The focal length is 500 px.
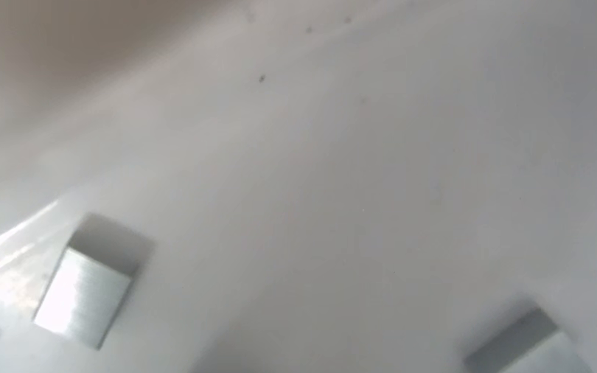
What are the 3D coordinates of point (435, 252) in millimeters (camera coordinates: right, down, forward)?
(24, 11, 96)

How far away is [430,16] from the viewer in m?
0.08

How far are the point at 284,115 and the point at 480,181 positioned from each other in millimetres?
36

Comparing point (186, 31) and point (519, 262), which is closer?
point (186, 31)

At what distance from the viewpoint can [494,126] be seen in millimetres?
90

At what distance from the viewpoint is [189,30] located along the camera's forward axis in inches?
3.10

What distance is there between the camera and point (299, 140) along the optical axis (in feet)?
0.28

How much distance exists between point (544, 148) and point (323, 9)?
0.146 ft

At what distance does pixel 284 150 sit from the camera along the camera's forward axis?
8.6 cm

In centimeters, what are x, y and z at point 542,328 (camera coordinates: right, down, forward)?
(4.3, 2.4, 10.1)

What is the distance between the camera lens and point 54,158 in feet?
0.27

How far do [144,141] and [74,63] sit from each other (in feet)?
0.06

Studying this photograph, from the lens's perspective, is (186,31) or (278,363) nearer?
(186,31)

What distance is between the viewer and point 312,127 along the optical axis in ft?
0.28

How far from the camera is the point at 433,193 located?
0.304ft

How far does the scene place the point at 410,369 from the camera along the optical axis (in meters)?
0.10

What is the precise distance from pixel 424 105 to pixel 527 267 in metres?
0.04

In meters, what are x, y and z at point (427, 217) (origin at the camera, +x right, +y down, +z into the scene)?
(0.022, 0.005, 0.094)

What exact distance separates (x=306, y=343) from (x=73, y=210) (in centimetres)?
4.9
